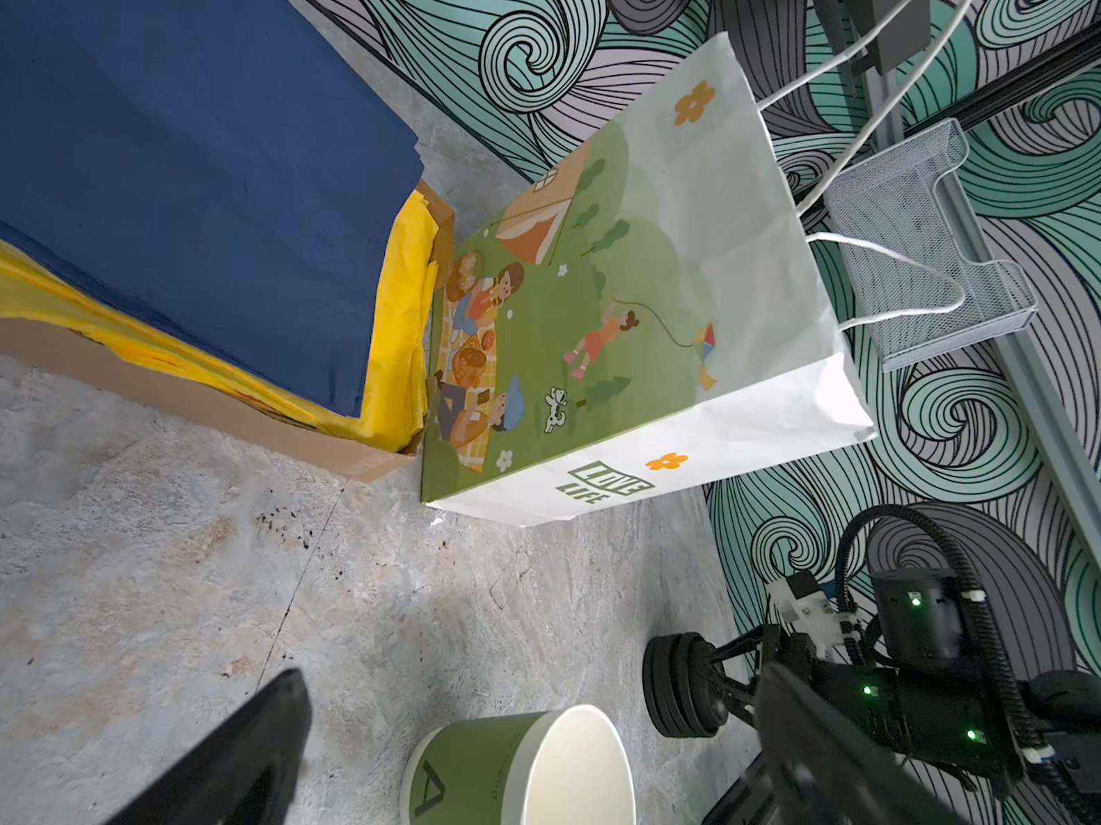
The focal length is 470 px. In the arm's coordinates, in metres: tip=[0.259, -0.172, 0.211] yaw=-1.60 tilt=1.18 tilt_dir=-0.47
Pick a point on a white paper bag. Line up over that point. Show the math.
White paper bag: pixel (644, 365)
Going straight down, the gripper lands at: (202, 703)
Gap right in the picture ~ 0.110 m
Gap up in the picture ~ 0.144 m
Picture right, in the arm's axes = (cos(yaw), sin(yaw)) = (cos(-1.60), sin(-1.60)) = (-0.029, -1.000)
Picture up, in the arm's axes = (-sin(yaw), cos(yaw)) = (1.000, -0.029)
Move = gap right * picture right + gap up * picture up = 0.110 * (-0.029, -1.000) + 0.144 * (1.000, -0.029) = (0.141, -0.114) m
Goal = tip + move = (0.259, -0.172) + (0.141, -0.114) = (0.400, -0.286) m
Length of the move = sqrt(0.141**2 + (-0.114)**2) = 0.181 m
Already lined up (within 0.02 m)? 0.181 >= 0.02, so no
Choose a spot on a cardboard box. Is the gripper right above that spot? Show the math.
Cardboard box: pixel (216, 412)
Going straight down, the gripper lands at: (202, 703)
Gap right in the picture ~ -0.039 m (as if seen from straight overhead; perspective puts the point's pixel right of the landing spot)
Gap up in the picture ~ 0.116 m
Picture right, in the arm's axes = (cos(yaw), sin(yaw)) = (cos(-1.60), sin(-1.60)) = (-0.029, -1.000)
Picture up, in the arm's axes = (-sin(yaw), cos(yaw)) = (1.000, -0.029)
Move = gap right * picture right + gap up * picture up = -0.039 * (-0.029, -1.000) + 0.116 * (1.000, -0.029) = (0.117, 0.036) m
Goal = tip + move = (0.259, -0.172) + (0.117, 0.036) = (0.376, -0.136) m
Length of the move = sqrt(0.117**2 + 0.036**2) = 0.122 m
Lined up (within 0.02 m)? 0.122 >= 0.02, so no
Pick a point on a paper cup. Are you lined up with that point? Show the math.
Paper cup: pixel (537, 768)
Going straight down, the gripper lands at: (202, 703)
Gap right in the picture ~ 0.126 m
Gap up in the picture ~ -0.026 m
Picture right, in the arm's axes = (cos(yaw), sin(yaw)) = (cos(-1.60), sin(-1.60)) = (-0.029, -1.000)
Picture up, in the arm's axes = (-sin(yaw), cos(yaw)) = (1.000, -0.029)
Move = gap right * picture right + gap up * picture up = 0.126 * (-0.029, -1.000) + (-0.026) * (1.000, -0.029) = (-0.030, -0.125) m
Goal = tip + move = (0.259, -0.172) + (-0.030, -0.125) = (0.229, -0.297) m
Length of the move = sqrt((-0.030)**2 + (-0.125)**2) = 0.129 m
Lined up (within 0.02 m)? 0.129 >= 0.02, so no
